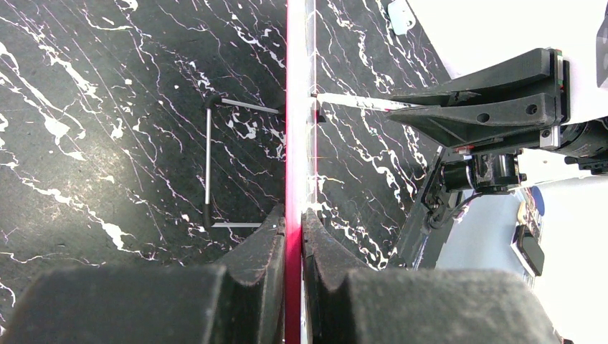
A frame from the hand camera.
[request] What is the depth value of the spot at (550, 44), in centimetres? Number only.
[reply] 62.7
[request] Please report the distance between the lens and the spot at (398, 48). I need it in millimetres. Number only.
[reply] 628
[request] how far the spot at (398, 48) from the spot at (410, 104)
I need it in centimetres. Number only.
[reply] 40.1
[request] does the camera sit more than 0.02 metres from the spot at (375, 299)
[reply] Yes.
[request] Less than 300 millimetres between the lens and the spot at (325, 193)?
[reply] No.
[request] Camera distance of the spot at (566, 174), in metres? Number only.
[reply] 0.496
